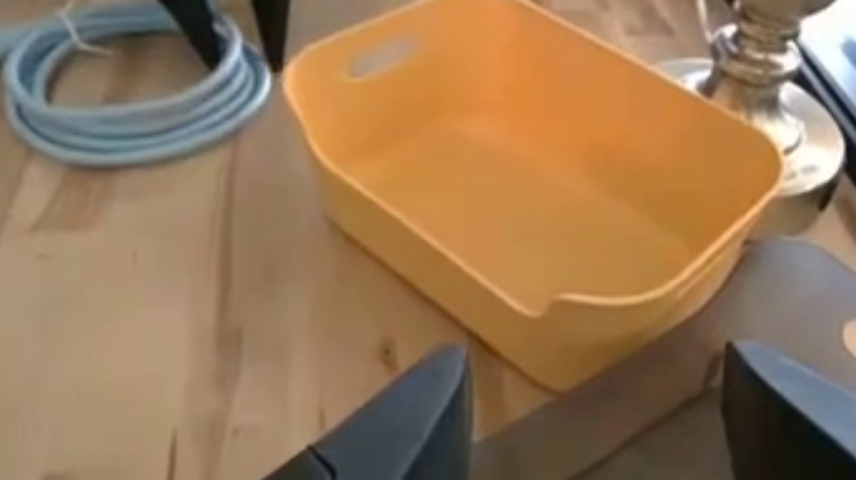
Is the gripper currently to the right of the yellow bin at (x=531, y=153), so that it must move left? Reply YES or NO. YES.
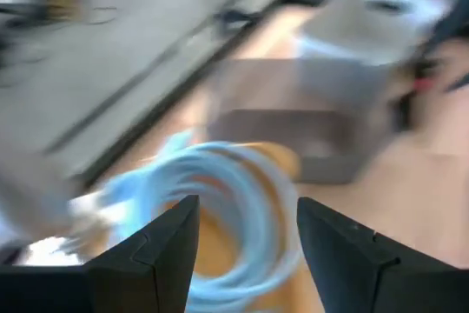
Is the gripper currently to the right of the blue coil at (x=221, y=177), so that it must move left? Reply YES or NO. YES.
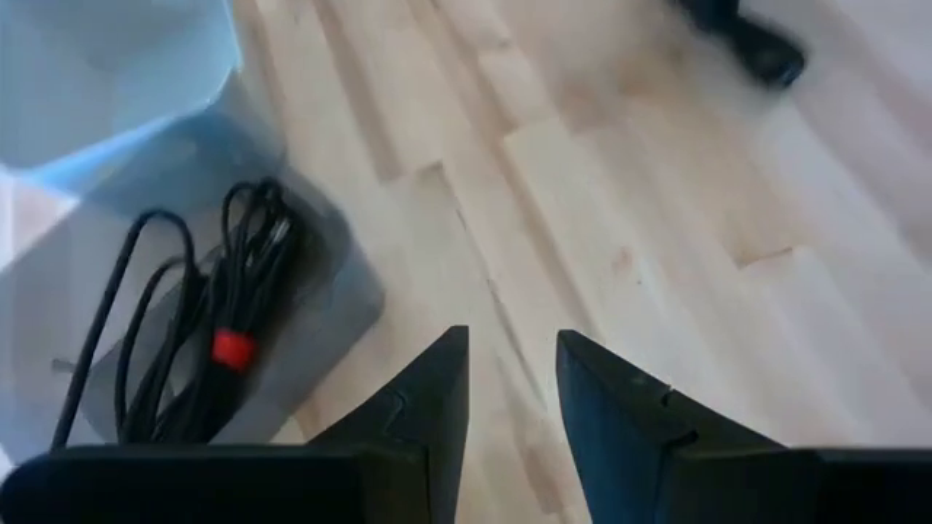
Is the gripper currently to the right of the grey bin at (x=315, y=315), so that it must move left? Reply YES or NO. YES.
